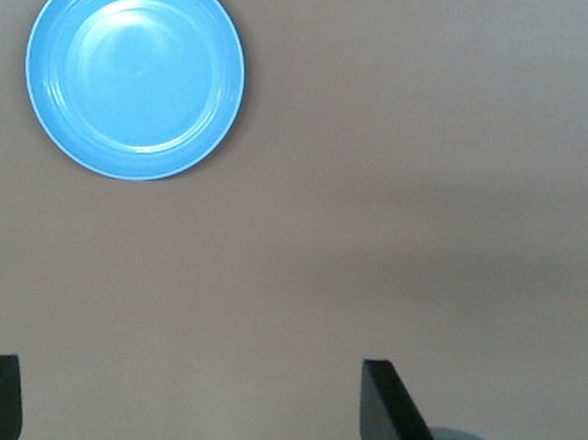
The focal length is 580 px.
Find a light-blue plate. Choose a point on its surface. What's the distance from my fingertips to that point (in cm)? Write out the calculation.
Where the fingertips would meet: pixel (196, 370), depth ≈ 16.4 cm
Light-blue plate: pixel (135, 56), depth ≈ 53.9 cm
Forward = object depth − fingertip depth = 53.9 − 16.4 = 37.5 cm
Right of the fingertips ≈ -8.1 cm
Down from the fingertips ≈ -15.6 cm
Total distance = √(forward² + right² + down²) = √(37.5² + (-8.1)² + (-15.6)²) = 41.4 cm
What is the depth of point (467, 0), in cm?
53.9
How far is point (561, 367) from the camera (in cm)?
61.0
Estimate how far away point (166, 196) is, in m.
0.572
